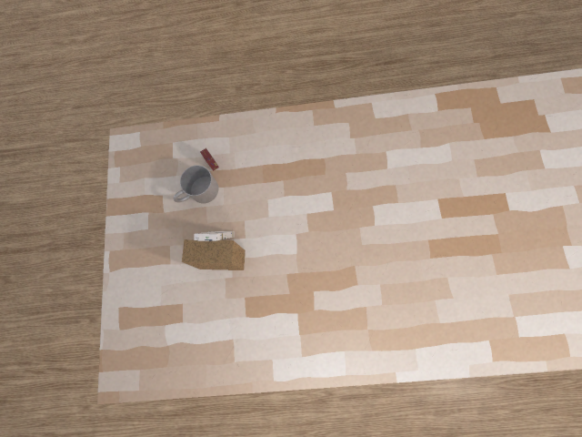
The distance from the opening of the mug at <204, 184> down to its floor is 7 cm.
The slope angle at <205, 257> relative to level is 0 deg.
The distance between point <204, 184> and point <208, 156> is 8 cm.
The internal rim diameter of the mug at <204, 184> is 8 cm.
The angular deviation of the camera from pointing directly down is 16 deg.
